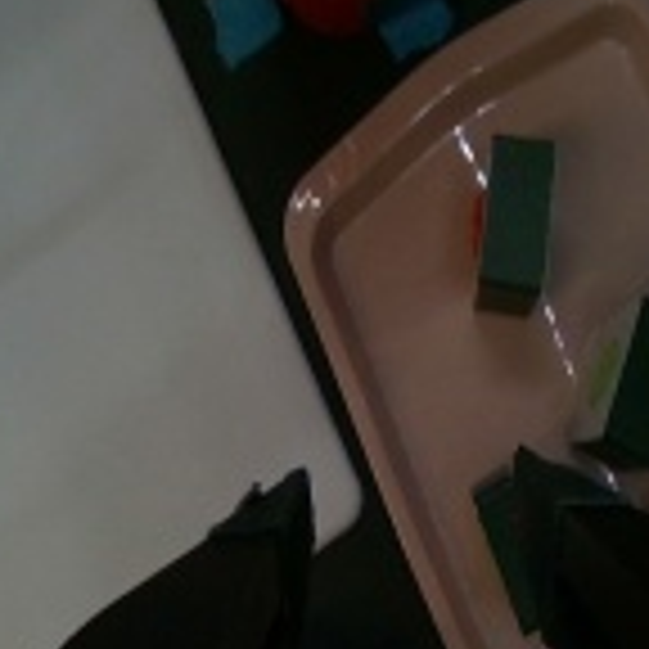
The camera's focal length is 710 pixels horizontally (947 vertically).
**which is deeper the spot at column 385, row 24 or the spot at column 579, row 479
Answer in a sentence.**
I'd go with the spot at column 385, row 24.

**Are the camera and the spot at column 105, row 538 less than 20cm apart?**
No

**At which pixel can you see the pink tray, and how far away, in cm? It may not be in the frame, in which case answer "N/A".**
column 628, row 150, 25.1cm

